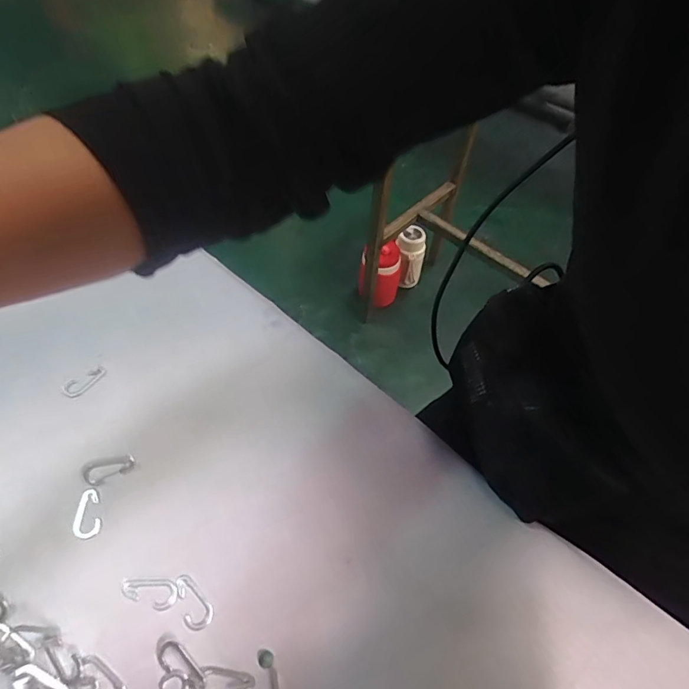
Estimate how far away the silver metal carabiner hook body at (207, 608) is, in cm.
31.5
